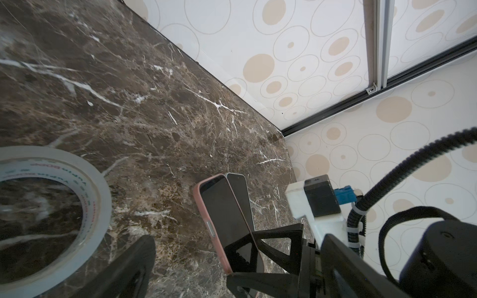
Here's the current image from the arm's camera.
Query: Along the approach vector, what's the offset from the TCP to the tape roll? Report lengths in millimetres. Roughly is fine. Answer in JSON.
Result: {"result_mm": 59}
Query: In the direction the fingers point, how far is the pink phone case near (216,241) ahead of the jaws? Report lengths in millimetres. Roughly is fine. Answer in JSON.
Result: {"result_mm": 65}
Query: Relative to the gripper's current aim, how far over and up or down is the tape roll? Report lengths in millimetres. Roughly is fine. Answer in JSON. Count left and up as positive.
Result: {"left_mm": 149, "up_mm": 6}
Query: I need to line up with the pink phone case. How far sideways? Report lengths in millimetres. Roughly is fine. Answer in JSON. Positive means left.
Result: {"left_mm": 23}
